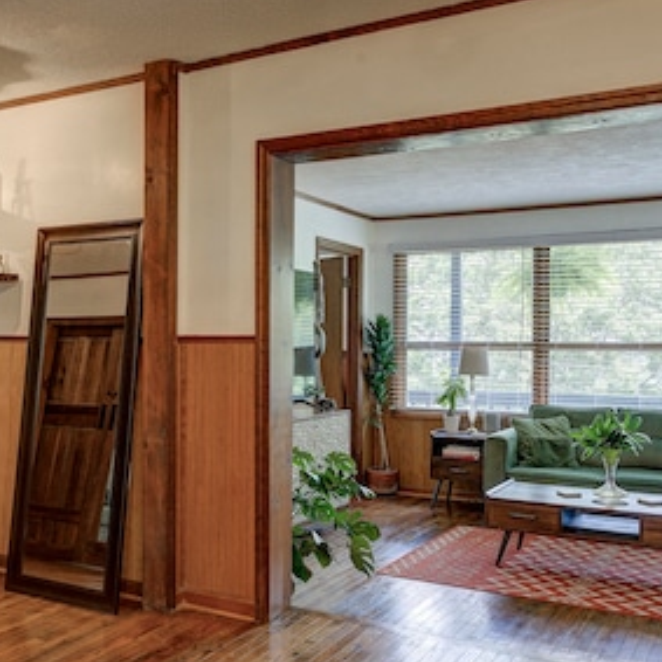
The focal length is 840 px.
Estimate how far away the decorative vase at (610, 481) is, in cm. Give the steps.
Edges: (603, 452), (611, 504)
Physical size ≈ 32.5 cm
Size in the image = √((611 - 603)² + (504 - 452)²) = 53 px
Distance from the camera = focal length × physical size / size in the image = 840 × 32.5 / 53 = 515.1 cm
